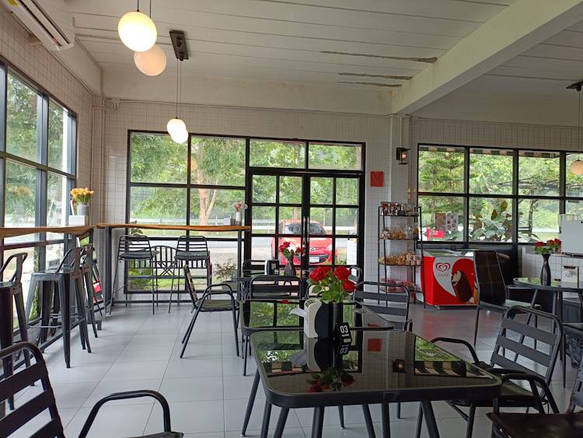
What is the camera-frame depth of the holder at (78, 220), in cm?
454.9
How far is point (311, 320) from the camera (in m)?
1.702
